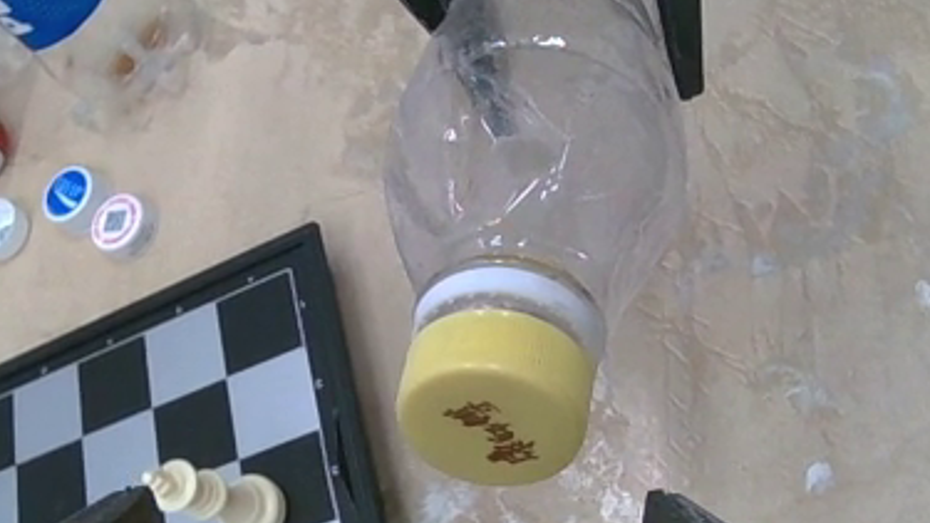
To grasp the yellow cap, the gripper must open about 2.8 cm.
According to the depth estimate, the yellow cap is 13.9 cm from the camera.
